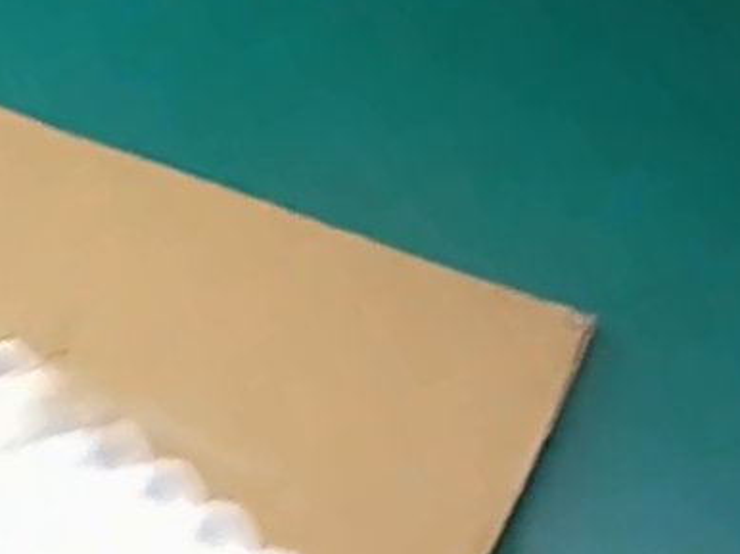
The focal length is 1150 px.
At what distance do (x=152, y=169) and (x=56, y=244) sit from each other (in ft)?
0.19

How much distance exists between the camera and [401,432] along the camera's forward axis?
474 millimetres

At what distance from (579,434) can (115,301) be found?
0.22 metres

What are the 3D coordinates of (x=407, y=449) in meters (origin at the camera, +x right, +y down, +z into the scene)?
(0.016, 0.071, 0.470)

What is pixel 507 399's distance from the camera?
0.47 meters

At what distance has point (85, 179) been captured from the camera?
1.887 feet

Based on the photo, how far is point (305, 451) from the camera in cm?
47.7

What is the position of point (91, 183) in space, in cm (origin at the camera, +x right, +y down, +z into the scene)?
(-13.5, -4.5, 57.4)

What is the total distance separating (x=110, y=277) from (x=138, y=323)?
3.3 centimetres

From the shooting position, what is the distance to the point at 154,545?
21.5cm

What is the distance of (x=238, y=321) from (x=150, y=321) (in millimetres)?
40

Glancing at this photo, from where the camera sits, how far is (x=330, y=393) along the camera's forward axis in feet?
1.62

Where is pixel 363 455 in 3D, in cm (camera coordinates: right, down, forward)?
(-0.2, 7.3, 47.1)

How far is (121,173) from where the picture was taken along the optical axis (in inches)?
22.60

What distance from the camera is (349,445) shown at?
0.47 metres

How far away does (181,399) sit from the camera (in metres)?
0.50
